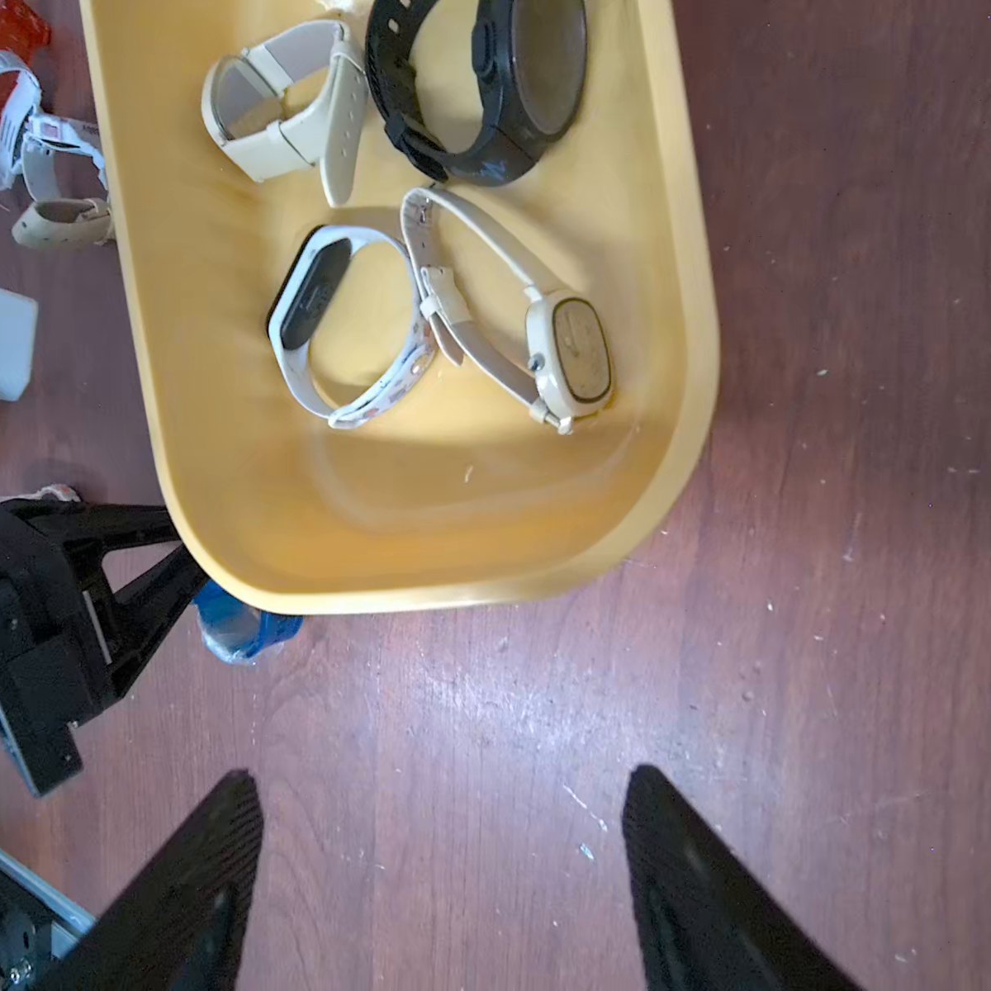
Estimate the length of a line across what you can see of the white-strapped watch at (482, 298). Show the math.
Physical size ~ 8.4 cm
Endpoints: (402, 228), (605, 405)
Size in the image = sqrt((605 - 402)**2 + (405 - 228)**2) = 269 px
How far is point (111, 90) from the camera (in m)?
0.180
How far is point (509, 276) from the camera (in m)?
0.185
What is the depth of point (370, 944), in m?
0.241
